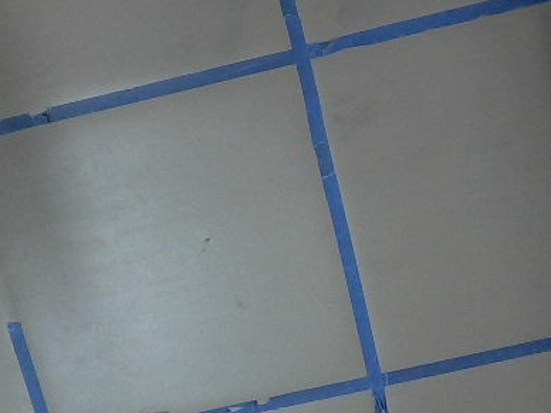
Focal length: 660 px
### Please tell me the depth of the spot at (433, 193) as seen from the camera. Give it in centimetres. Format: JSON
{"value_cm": 45.2}

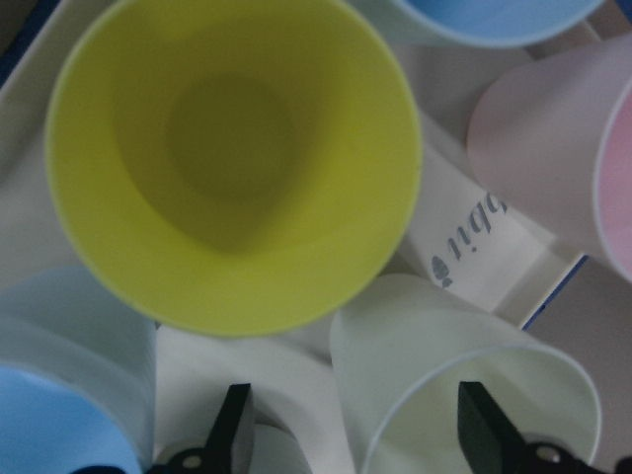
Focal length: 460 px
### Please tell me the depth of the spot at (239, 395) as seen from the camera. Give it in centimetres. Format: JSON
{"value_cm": 14.3}

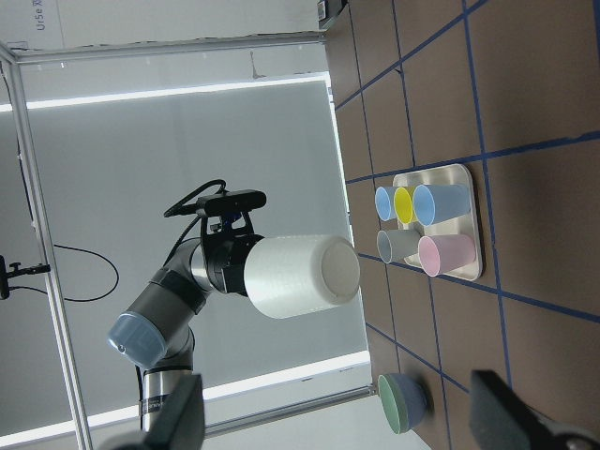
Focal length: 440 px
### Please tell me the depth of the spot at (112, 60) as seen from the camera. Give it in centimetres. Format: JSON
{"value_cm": 130.5}

